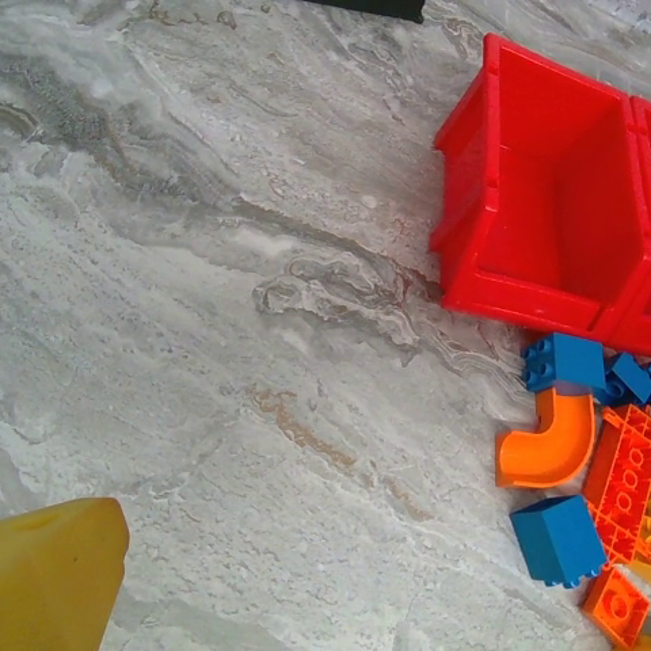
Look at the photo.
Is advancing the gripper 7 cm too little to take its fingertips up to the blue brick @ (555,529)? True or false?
true
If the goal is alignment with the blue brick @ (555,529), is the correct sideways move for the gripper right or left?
right
